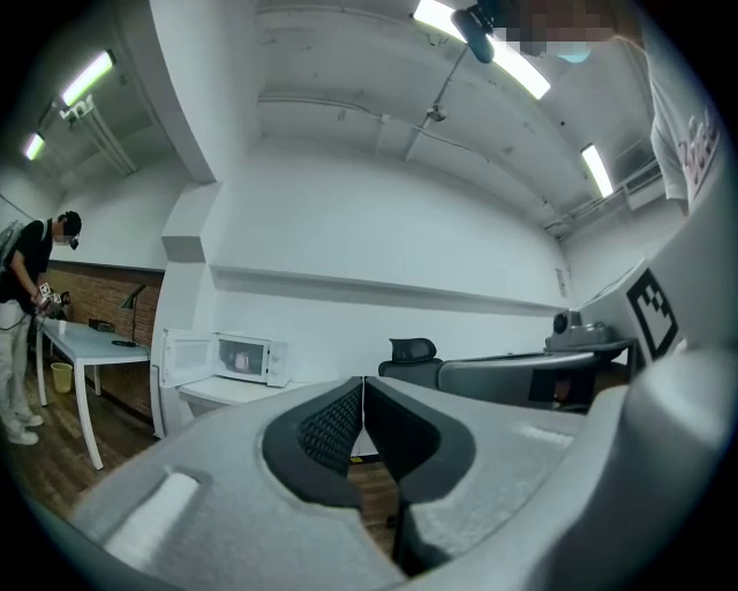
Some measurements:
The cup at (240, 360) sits 0.84 metres from the camera.
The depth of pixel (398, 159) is 1.76 metres.
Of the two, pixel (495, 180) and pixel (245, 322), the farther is pixel (495, 180).
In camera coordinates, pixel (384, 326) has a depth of 1.39 metres.
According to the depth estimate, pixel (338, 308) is 1.33 metres from the camera.
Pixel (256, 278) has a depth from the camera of 1.23 metres.
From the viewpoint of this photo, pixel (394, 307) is 1.45 metres away.
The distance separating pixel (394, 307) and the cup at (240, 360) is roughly 1.17 metres.
